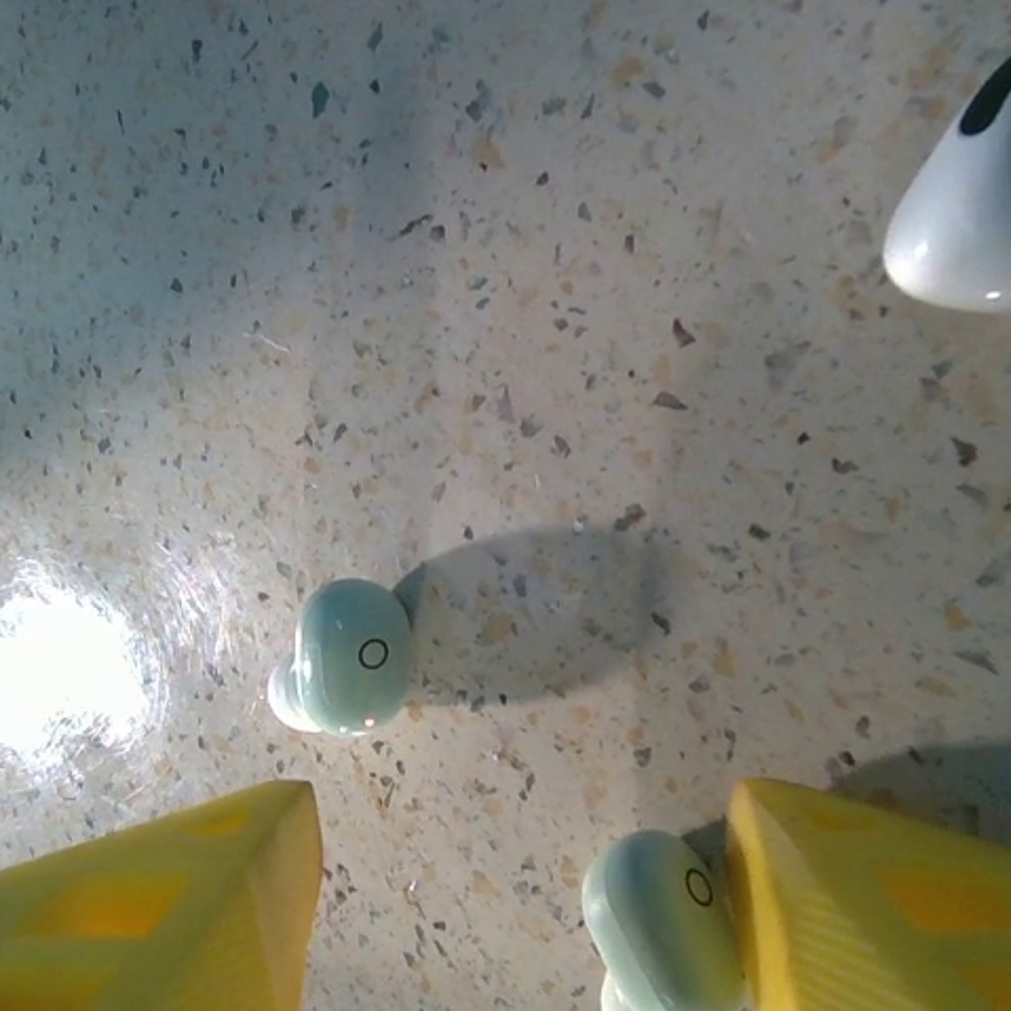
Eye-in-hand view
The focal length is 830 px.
- What does the white stemmed earbud at (345, 680) measure across?
- 1.6 cm
- In this picture, how far from the camera is the white stemmed earbud at (345, 680)?
- 10.7 cm
